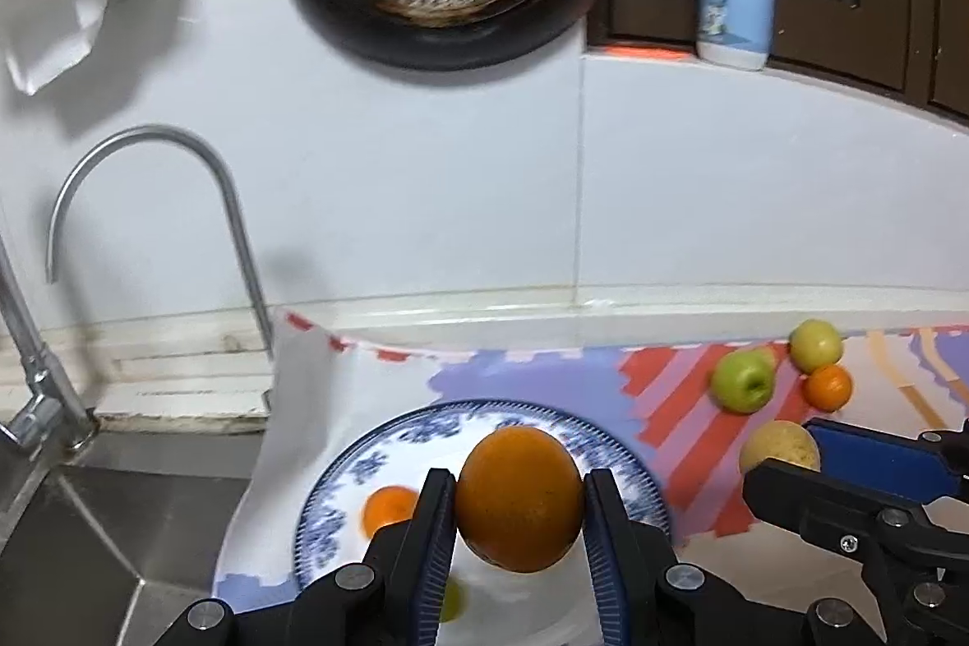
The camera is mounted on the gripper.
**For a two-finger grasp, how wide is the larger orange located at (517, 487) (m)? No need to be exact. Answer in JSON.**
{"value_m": 0.03}

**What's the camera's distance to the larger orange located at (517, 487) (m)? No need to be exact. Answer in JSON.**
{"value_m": 0.11}

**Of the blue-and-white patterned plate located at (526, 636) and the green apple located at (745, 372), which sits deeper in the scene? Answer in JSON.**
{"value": "green apple"}

